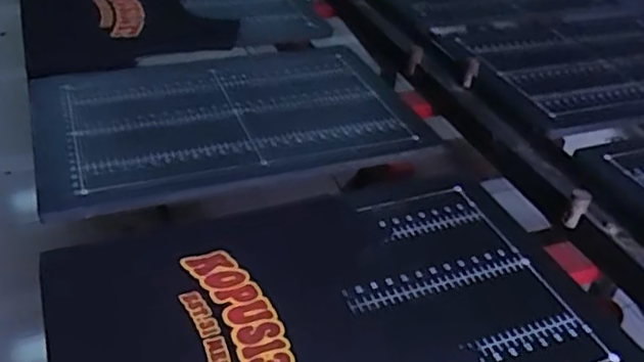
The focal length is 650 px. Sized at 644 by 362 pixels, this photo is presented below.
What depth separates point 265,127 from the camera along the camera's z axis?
1.015m

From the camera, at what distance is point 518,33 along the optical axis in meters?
1.323

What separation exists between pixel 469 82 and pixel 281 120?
340 mm

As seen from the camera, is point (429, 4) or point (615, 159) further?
point (429, 4)

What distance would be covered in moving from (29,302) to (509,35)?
4.715ft

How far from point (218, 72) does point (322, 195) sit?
1.237 feet

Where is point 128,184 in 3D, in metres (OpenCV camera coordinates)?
(-0.267, 0.005, 0.889)

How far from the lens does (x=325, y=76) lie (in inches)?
45.82

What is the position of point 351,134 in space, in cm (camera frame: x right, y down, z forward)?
(4.5, -7.2, 99.8)

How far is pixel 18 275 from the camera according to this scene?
186.4 centimetres

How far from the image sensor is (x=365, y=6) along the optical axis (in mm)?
1398

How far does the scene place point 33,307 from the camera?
1.788 meters

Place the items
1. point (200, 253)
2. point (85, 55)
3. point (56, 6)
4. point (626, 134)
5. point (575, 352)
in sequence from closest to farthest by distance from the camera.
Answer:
point (575, 352)
point (200, 253)
point (626, 134)
point (85, 55)
point (56, 6)

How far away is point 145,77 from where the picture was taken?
111.3 centimetres

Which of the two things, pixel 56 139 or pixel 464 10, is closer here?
pixel 56 139

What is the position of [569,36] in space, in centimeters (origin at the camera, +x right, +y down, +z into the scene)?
(50.7, -29.6, 131.9)

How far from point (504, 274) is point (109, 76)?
2.489 feet

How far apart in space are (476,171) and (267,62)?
17.22 inches

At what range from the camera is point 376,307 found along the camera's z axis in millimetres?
738

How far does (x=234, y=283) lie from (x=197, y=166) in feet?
0.768

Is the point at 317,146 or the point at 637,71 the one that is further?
the point at 637,71

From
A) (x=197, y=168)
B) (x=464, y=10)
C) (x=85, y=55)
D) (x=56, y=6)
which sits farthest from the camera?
(x=464, y=10)

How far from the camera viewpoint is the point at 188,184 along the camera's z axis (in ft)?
2.948
